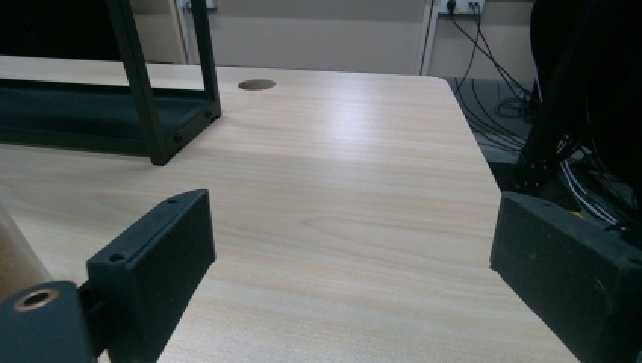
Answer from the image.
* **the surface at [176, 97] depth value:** 7 in
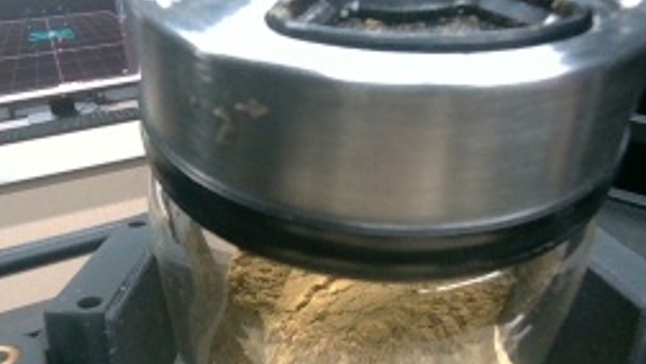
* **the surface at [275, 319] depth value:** 3 in
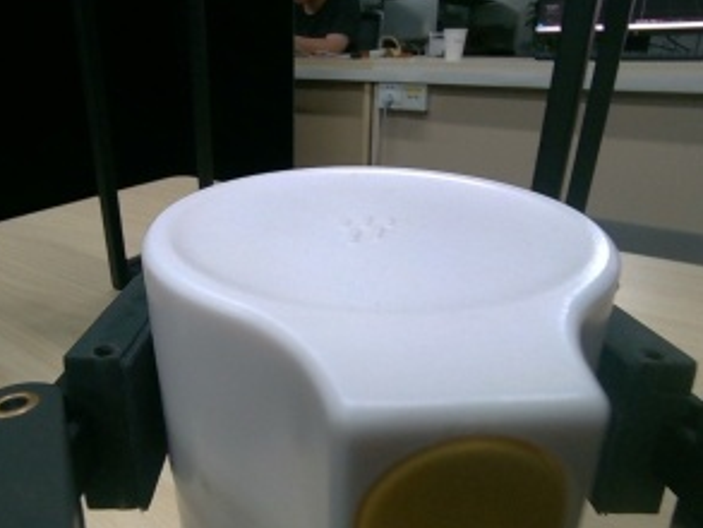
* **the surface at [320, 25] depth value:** 92 in
